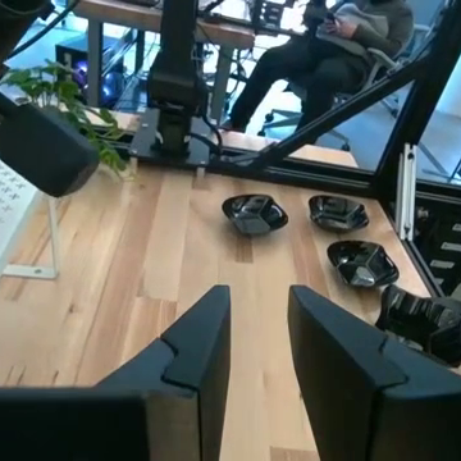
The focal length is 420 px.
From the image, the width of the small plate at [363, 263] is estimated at 3.1 inches.
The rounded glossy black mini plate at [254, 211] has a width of 3.2 inches.
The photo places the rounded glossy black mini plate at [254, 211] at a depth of 21.7 inches.
